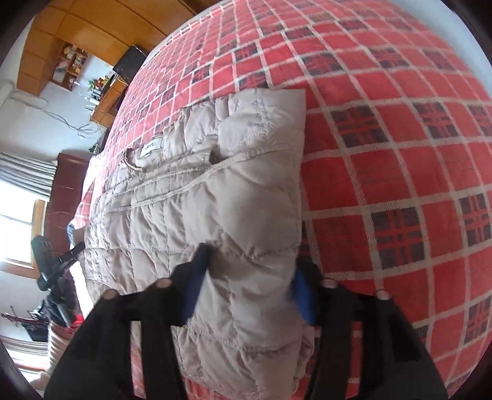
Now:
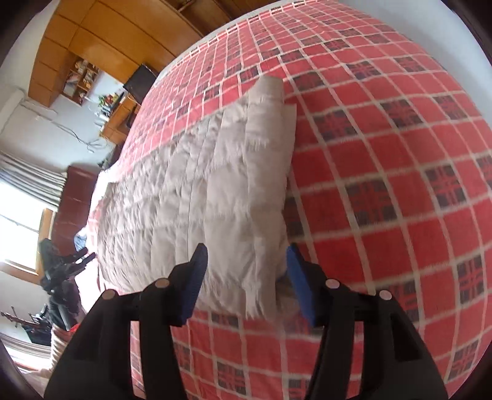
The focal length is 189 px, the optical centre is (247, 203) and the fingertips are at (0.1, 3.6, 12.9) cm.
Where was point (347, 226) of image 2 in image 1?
[369, 268]
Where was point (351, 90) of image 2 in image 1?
[377, 81]
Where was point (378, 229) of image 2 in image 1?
[403, 270]
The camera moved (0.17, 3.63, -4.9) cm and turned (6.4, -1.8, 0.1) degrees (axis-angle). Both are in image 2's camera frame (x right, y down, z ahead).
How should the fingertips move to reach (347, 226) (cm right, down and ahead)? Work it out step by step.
Match in image 1: (369, 268)
Lens distortion: too large to triangulate
Depth ≈ 15.0 cm
Right of the camera ≈ 8.8 cm
Down from the camera ≈ 2.0 cm
From the fingertips = (right, down, depth) − fingertips = (8.8, 2.0, 15.0) − (0.1, 3.6, 12.9) = (8.7, -1.6, 2.1) cm
Between the fingers? no
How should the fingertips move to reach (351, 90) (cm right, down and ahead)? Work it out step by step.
Match in image 1: (377, 81)
Lens distortion: too large to triangulate
Depth ≈ 18.3 cm
Right of the camera ≈ 13.4 cm
Down from the camera ≈ -14.4 cm
From the fingertips = (right, down, depth) − fingertips = (13.4, -14.4, 18.3) − (0.1, 3.6, 12.9) = (13.3, -18.0, 5.4) cm
Between the fingers? no
